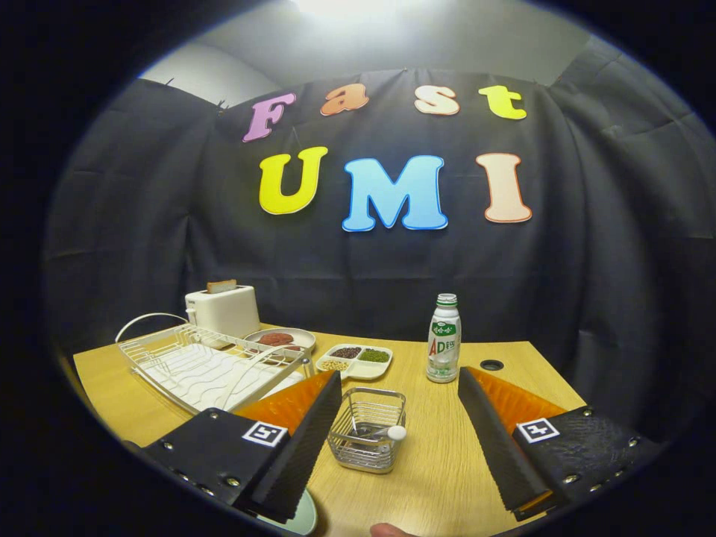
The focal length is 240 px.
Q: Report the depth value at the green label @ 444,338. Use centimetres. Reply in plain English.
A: The distance between the camera and the green label @ 444,338 comes out to 40.3cm.
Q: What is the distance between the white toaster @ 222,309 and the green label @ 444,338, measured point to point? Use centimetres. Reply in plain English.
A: As the crow flies, the white toaster @ 222,309 to the green label @ 444,338 is 55.7cm.
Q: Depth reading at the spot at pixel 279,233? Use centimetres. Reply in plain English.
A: The distance between the camera and the spot at pixel 279,233 comes out to 86.4cm.
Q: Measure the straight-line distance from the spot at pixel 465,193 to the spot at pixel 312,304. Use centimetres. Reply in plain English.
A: The spot at pixel 465,193 and the spot at pixel 312,304 sit about 67.1cm from each other.
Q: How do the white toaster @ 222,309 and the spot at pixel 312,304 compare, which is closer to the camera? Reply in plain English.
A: Between the white toaster @ 222,309 and the spot at pixel 312,304, the one that comes first in depth is the white toaster @ 222,309.
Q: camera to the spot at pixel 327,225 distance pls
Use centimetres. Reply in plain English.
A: The spot at pixel 327,225 sits 82.0cm from the camera.
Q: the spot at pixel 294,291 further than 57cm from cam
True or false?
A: True.
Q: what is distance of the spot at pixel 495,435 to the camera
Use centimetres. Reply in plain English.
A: Measured from the camera, the spot at pixel 495,435 is 6.3cm away.
